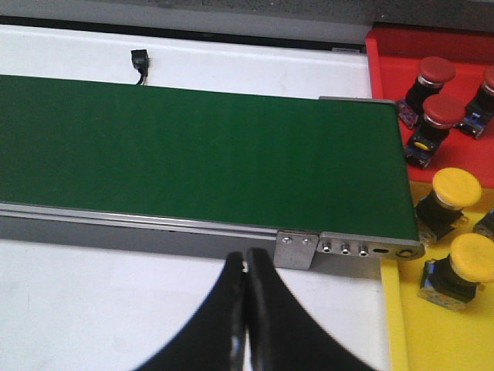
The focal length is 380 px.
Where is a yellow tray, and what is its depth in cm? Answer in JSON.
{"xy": [433, 338], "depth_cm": 31.4}
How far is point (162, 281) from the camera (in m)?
0.345
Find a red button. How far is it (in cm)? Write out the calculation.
Pixel: (434, 69)
Opposite edges: (418, 68), (454, 70)
Span in the image = sqrt((454 - 418)^2 + (70 - 68)^2) = 36 px
Physical span ≈ 3.6 cm
Distance = focal length * physical span / span in the image = 380 * 3.6 / 36 = 38.0 cm
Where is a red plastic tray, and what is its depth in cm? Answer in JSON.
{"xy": [397, 48], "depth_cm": 51.5}
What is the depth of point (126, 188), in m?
0.319
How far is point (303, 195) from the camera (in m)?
0.317
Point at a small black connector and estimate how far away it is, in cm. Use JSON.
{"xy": [140, 56], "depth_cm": 50.5}
